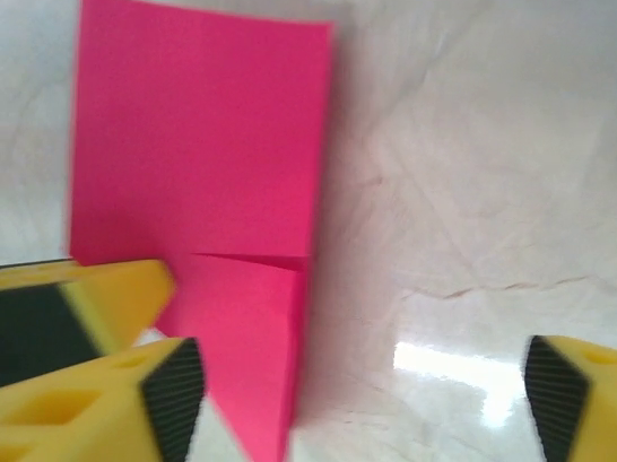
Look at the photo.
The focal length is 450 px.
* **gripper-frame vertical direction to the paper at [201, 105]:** up
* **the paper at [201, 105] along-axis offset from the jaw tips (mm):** 106
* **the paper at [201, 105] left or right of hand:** left
